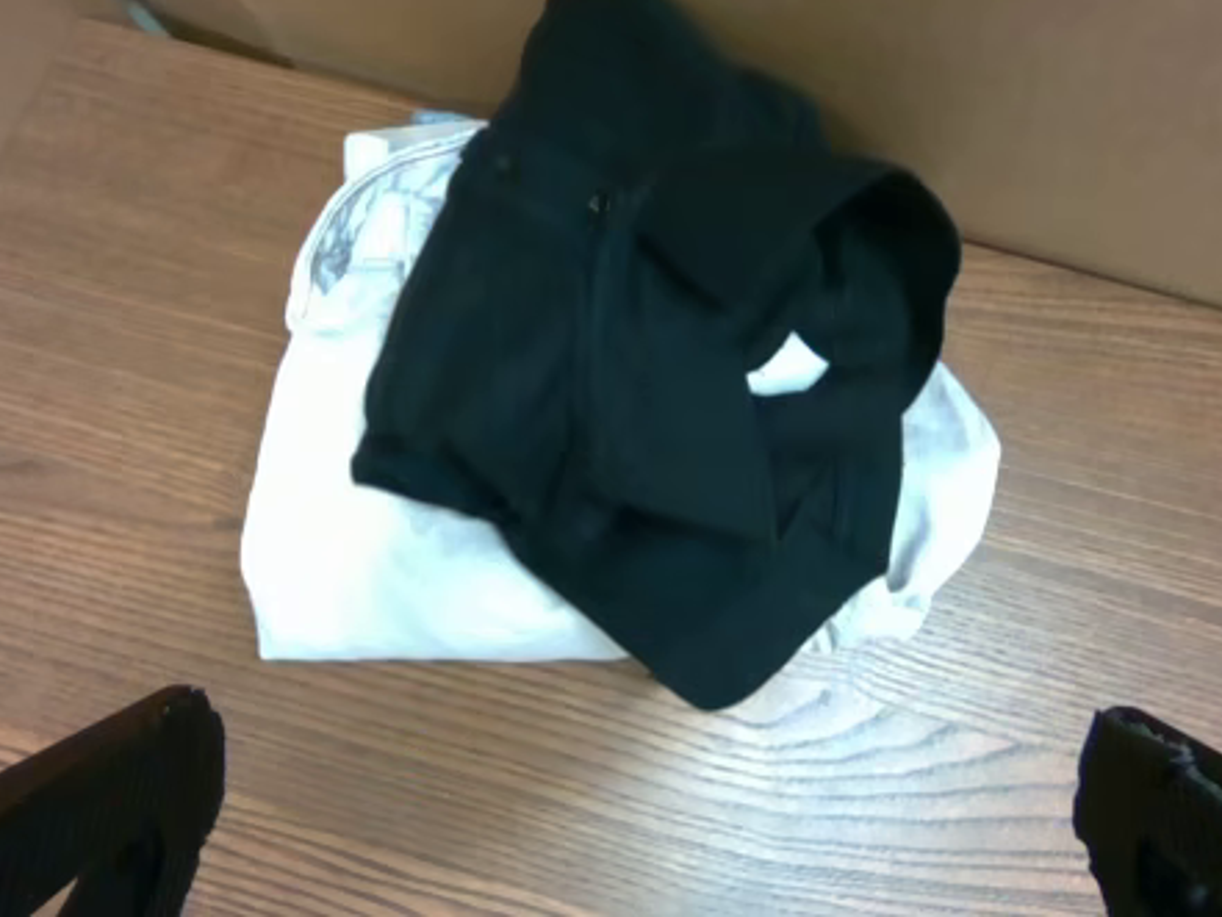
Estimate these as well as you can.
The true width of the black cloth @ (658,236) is 21.3 cm.
